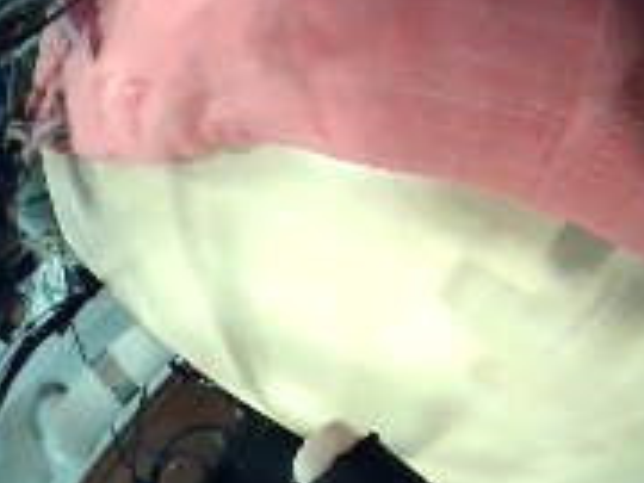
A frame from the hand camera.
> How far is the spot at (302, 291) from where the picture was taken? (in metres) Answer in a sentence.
The distance from the camera to the spot at (302, 291) is 0.150 metres.
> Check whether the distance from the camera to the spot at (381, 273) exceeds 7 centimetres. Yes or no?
yes
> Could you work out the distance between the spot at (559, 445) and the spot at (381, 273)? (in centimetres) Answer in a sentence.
In the real scene, the spot at (559, 445) and the spot at (381, 273) are separated by 16.7 centimetres, point to point.
